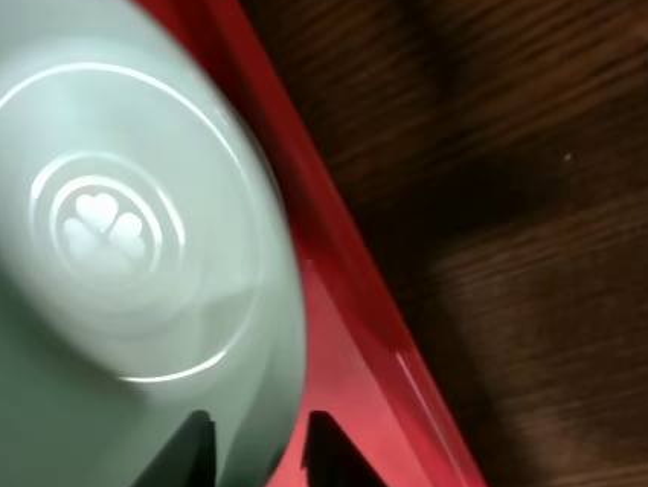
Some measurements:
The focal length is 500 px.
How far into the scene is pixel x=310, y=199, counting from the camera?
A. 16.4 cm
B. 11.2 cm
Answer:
B.
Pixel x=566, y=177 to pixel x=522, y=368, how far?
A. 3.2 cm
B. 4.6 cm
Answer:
B.
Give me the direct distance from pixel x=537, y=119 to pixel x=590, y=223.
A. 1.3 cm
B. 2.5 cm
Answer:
B.
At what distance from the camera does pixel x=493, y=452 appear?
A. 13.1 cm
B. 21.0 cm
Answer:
A.
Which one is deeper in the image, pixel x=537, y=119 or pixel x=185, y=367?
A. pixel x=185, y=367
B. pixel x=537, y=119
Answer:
A.
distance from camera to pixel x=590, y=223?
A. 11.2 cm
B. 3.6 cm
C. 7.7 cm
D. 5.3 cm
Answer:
A.
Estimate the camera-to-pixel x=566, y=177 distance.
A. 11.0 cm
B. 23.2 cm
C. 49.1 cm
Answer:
A.
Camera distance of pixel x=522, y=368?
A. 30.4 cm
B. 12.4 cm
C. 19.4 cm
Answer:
B.
